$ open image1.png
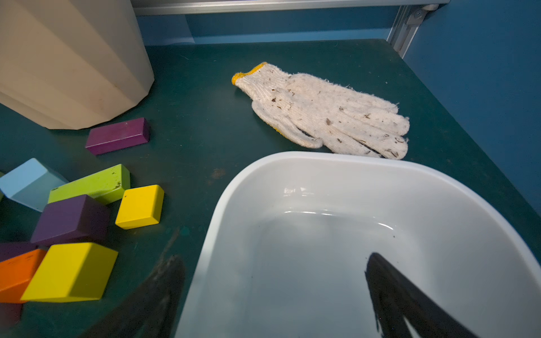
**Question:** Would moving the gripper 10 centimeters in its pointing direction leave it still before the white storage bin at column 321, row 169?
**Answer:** No.

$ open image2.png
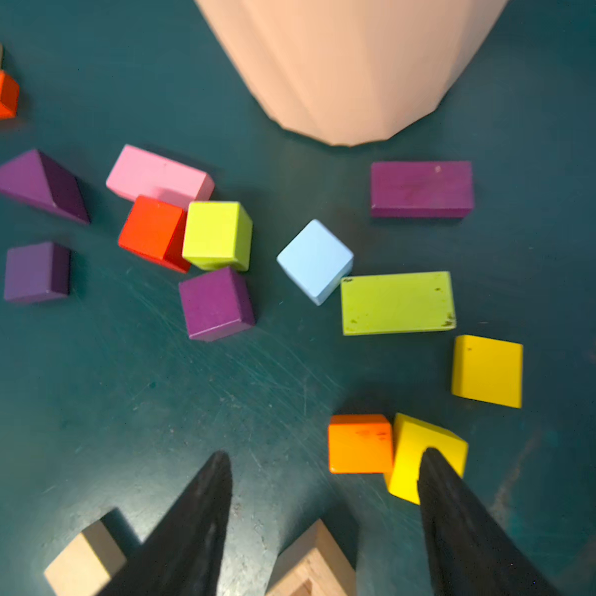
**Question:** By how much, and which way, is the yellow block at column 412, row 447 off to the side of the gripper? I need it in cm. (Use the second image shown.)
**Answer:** 4.3 centimeters to the right.

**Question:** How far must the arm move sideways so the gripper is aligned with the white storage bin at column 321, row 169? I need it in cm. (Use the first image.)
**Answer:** 3.7 centimeters to the right.

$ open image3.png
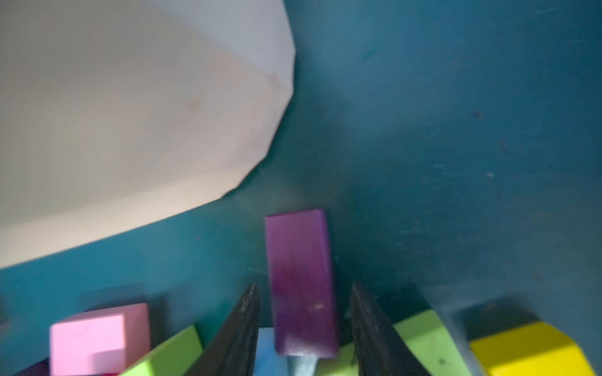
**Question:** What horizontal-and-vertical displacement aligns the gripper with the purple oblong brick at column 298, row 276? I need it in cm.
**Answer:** 0.2 centimeters to the left, 0.7 centimeters up.

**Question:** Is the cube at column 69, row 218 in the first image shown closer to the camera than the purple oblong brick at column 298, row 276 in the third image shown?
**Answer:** No.

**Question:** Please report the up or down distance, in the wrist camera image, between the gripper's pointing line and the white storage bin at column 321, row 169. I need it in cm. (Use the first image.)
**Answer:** 1.9 centimeters up.

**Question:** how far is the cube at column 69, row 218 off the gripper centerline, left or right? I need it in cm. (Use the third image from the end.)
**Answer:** 15.4 centimeters to the left.

